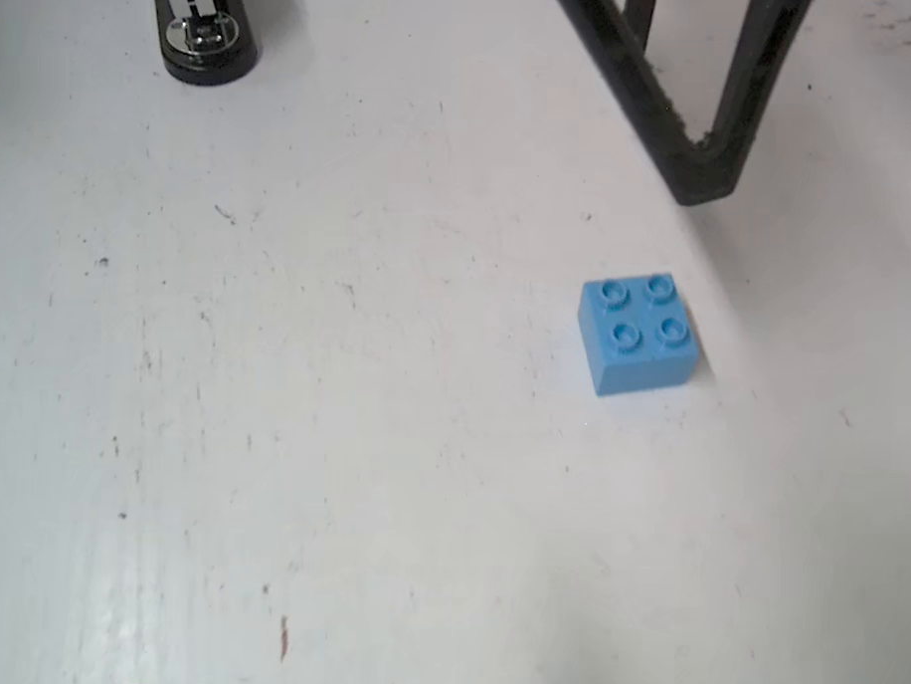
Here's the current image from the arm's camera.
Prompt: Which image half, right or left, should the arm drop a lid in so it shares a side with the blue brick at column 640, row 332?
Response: right

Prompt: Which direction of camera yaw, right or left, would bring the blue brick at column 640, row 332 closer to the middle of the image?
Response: right

